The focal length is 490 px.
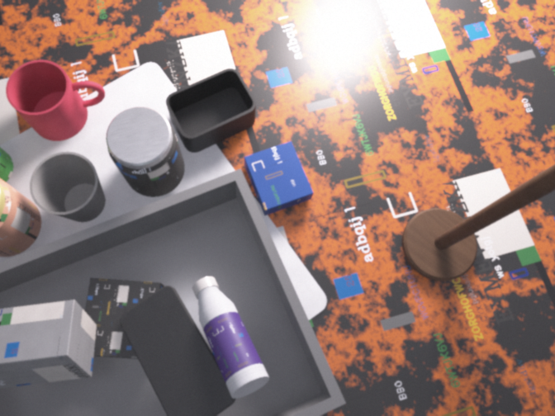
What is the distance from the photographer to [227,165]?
0.692 metres

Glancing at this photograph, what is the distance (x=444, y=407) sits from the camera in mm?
617

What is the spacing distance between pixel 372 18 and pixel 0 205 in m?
0.602

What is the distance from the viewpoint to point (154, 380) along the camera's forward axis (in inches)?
21.67

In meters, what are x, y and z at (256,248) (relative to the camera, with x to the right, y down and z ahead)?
(-0.029, 0.055, 0.656)

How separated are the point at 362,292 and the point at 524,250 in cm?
23.5

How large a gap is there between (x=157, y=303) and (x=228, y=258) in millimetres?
114

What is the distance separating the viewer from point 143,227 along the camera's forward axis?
0.622 metres

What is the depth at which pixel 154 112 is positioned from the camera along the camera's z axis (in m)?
0.582

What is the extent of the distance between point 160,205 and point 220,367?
0.668 feet

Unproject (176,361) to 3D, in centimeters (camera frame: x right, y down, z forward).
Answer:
(-11.6, 17.6, 55.5)

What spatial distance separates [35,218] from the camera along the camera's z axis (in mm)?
627

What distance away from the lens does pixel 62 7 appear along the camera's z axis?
29.65 inches

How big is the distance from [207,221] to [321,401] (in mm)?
272

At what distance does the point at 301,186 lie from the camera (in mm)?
660

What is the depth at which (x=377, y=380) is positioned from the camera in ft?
2.039

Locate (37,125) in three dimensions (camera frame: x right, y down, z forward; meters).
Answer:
(-0.320, -0.111, 0.638)

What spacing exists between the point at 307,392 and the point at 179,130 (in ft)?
1.234
